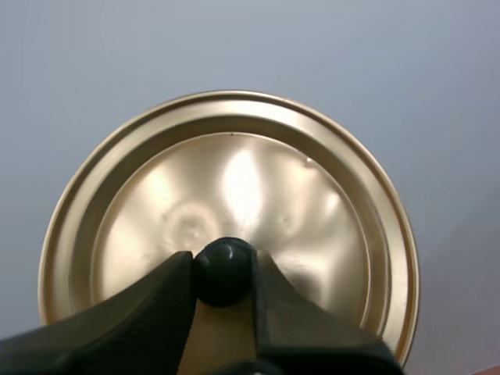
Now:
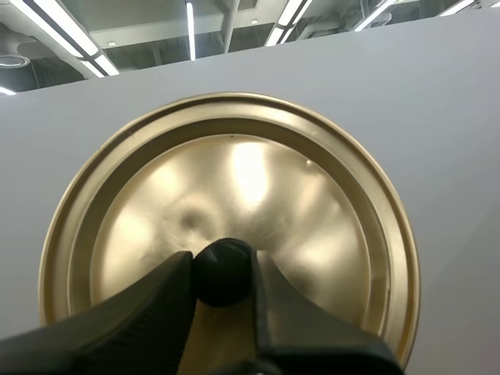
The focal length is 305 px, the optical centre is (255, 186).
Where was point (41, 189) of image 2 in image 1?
[14, 112]
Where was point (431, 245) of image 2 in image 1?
[489, 150]
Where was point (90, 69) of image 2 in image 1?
out of view
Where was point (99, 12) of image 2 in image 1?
out of view
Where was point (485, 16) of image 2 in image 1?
out of view
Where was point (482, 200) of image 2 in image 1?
out of view
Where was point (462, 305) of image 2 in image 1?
out of view
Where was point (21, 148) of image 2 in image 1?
out of view
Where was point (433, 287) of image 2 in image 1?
[486, 197]
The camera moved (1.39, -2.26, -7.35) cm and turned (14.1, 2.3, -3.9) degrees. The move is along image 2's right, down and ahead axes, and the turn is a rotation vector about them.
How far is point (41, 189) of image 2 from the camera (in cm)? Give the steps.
Same point in image 1: (14, 112)
Lens distortion: small
Corrected for the turn = (14, 112) rotated by (-14.1, -2.3, 3.9) degrees = (6, 171)
Shift in x = 6 - 41 = -35 px
Pixels from centre = 6 - 255 = -249 px
Depth = (focal length * move right - pixels from centre * move ahead) / shift = (305 * 1.39 - (-249) * (-7.35)) / (-35) = (423.95 - 1830.15) / (-35) = -1406.2 / (-35) = 40.2 cm
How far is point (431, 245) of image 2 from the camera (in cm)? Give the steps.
Same point in image 1: (489, 150)
Lens distortion: small
Corrected for the turn = (489, 150) rotated by (-14.1, -2.3, 3.9) degrees = (471, 241)
Shift in x = 471 - 431 = 40 px
Pixels from centre = 471 - 255 = 216 px
Depth = (focal length * move right - pixels from centre * move ahead) / shift = (305 * 1.39 - 216 * (-7.35)) / 40 = (423.95 - (-1587.6)) / 40 = 2011.55 / 40 = 50.3 cm
